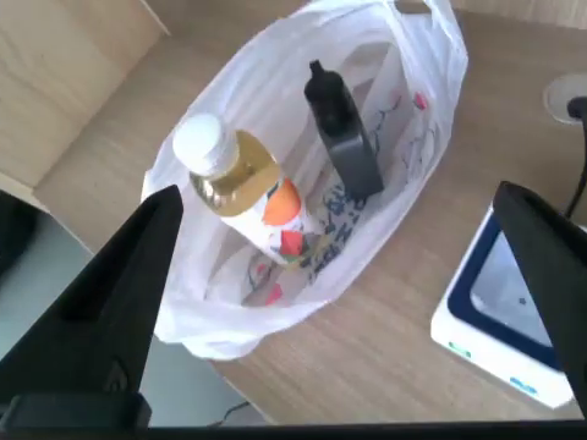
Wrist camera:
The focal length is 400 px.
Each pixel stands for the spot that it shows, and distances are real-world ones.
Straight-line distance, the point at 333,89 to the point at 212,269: 21.6 centimetres.
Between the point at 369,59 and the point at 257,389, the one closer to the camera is the point at 257,389.
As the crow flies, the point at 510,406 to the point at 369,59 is 36.0 centimetres.
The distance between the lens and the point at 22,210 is 158.6 centimetres.
